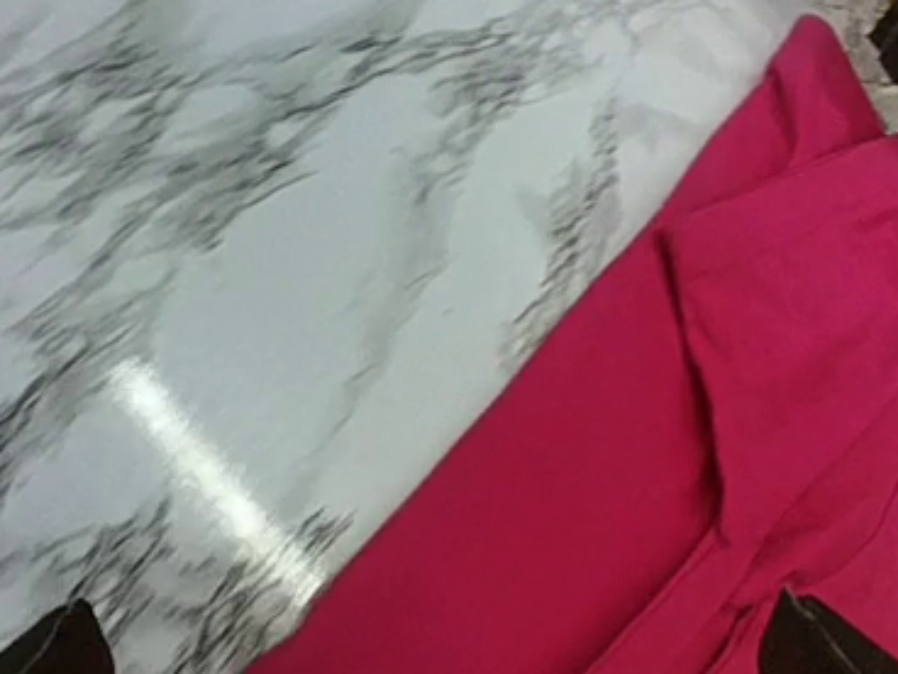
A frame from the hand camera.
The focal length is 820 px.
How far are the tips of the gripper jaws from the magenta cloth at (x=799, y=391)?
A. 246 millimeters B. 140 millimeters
A.

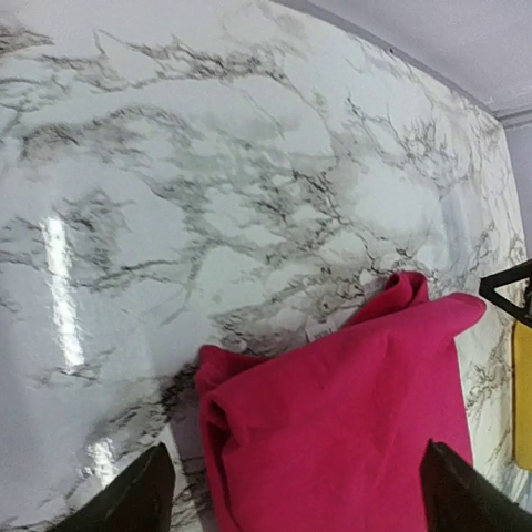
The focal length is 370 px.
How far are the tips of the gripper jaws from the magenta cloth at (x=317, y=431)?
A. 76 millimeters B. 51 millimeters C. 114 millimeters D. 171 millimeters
A.

